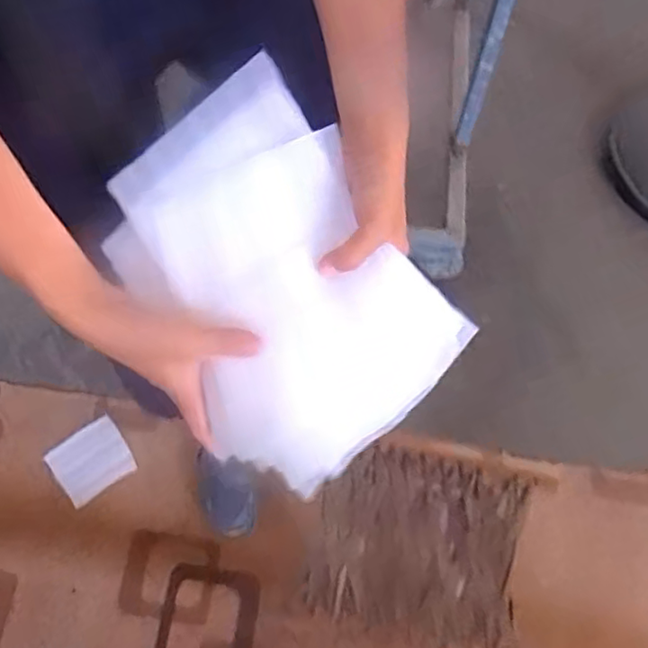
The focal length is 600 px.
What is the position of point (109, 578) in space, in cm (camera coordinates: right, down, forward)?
(-32.0, 37.8, 89.3)

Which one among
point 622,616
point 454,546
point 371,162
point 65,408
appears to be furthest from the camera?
point 65,408

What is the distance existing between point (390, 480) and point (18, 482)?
621mm

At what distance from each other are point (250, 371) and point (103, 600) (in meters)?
0.66

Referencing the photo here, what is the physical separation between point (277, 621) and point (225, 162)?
722 mm

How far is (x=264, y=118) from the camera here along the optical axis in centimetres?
43.0

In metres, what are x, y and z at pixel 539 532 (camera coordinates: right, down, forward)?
(0.326, 0.315, 0.921)

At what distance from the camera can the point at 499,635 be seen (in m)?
0.63

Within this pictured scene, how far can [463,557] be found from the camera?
678 millimetres

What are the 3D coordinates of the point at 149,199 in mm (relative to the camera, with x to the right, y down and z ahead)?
(-124, -89, 426)

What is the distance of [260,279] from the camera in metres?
0.42

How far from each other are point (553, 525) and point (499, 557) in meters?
0.29

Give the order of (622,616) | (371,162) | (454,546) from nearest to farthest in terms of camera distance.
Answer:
(371,162) → (454,546) → (622,616)

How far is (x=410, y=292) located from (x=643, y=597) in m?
0.75

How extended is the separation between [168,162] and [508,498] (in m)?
0.53

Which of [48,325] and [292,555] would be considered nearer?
[292,555]

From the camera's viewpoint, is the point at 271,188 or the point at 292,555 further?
the point at 292,555

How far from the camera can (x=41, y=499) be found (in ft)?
3.09

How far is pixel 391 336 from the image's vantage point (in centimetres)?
40.6

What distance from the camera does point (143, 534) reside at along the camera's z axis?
3.016ft

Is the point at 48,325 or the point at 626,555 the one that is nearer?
the point at 626,555

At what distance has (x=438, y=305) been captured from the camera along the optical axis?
40.3 centimetres

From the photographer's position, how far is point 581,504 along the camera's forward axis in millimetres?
932
